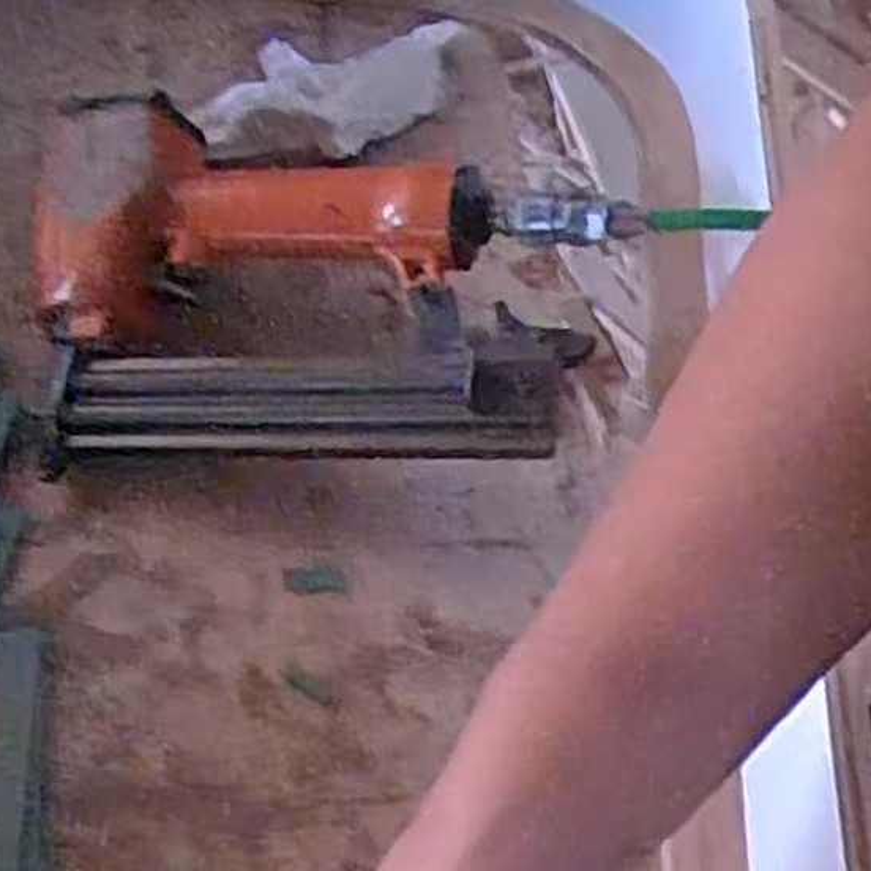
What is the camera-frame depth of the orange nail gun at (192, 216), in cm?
51.9
